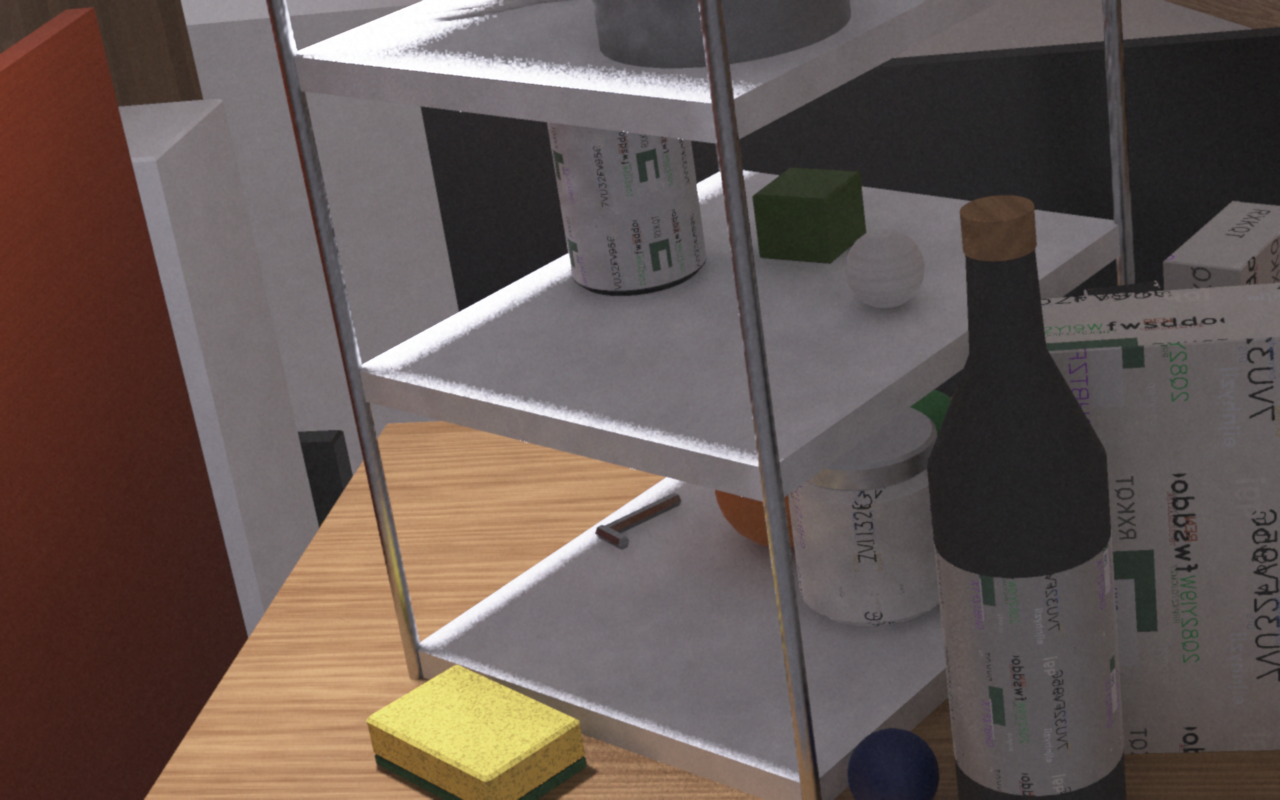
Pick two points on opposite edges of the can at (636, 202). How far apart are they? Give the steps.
True size: about 7.2 cm
Edges: (562, 212), (697, 194)
Apparent size = sqrt((697 - 562)^2 + (212 - 194)^2) = 136 px
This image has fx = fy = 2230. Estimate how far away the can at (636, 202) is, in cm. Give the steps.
Depth = focal length * true size / apparent size = 2230 * 7.2 / 136 = 118.1 cm
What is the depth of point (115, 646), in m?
1.445
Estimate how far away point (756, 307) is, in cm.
94.4
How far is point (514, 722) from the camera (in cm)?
111.4
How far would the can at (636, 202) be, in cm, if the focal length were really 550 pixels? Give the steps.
Depth = focal length * true size / apparent size = 550 * 7.2 / 136 = 29.1 cm
